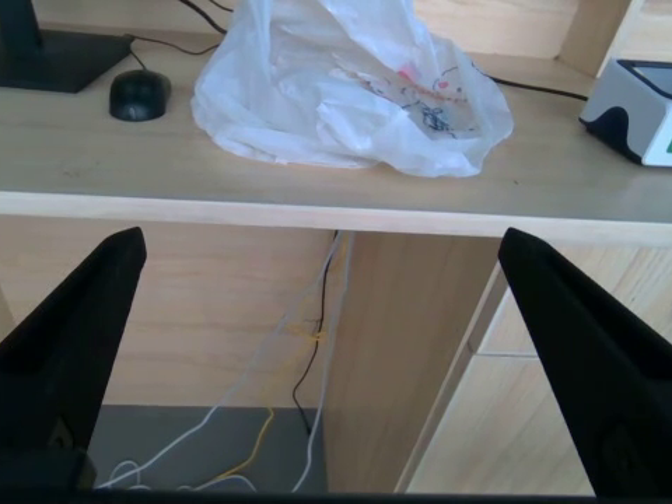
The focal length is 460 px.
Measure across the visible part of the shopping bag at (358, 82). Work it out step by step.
Real size ≈ 29.4 cm
Edge pixels: (205, 68), (505, 97)
Apparent size = √((505 - 205)² + (97 - 68)²) = 301 px
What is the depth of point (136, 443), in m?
1.132
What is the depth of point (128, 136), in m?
0.385
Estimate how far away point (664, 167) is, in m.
0.412
